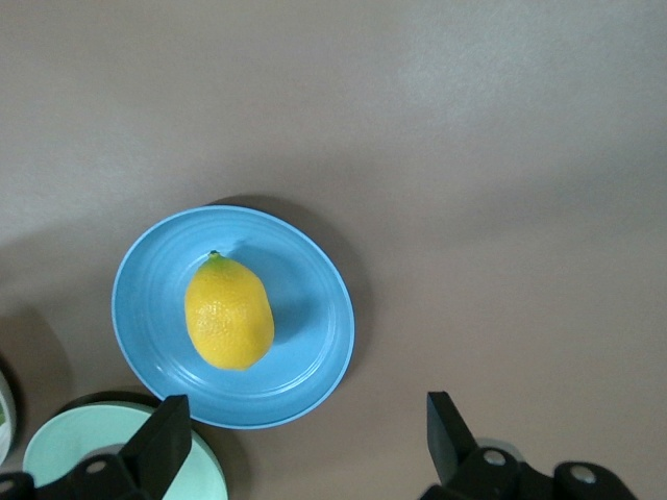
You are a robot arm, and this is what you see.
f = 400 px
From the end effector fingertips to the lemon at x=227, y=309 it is 5 in.
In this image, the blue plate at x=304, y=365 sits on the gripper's left.
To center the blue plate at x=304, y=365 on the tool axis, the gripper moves 1 in to the left and 2 in down.
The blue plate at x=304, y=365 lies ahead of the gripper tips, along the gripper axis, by 7 in.
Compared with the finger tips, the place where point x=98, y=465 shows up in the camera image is lower.
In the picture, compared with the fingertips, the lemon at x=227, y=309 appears higher.
